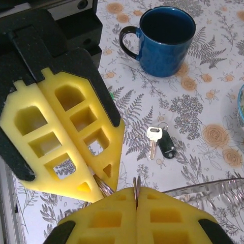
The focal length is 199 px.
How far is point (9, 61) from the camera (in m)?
0.082
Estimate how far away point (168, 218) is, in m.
0.073
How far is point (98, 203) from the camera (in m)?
0.075
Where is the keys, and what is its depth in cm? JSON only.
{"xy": [160, 143], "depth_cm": 30.9}
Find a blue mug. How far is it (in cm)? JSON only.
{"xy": [167, 38], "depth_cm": 36.5}
